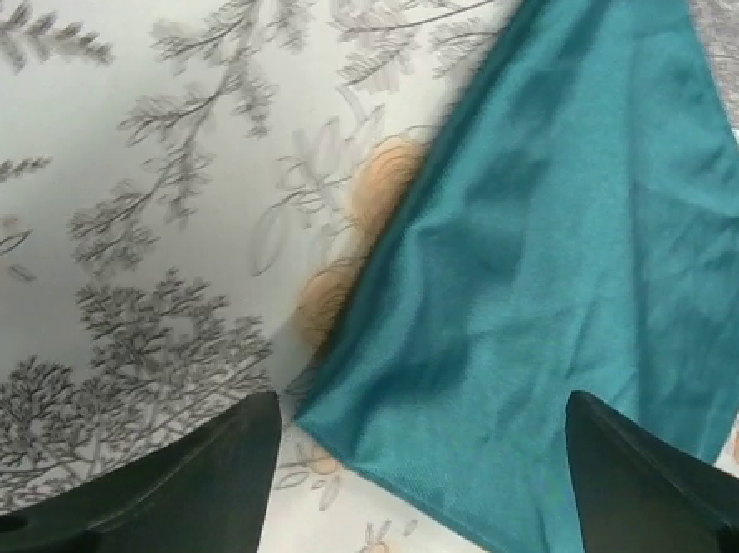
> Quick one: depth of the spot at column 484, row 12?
Estimated at 22.2 cm.
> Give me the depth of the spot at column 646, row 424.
Its depth is about 28.8 cm.
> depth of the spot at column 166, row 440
It's roughly 16.7 cm from the lens.
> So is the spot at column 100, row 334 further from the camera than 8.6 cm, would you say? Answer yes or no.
Yes.
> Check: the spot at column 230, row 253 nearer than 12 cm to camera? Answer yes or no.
No.
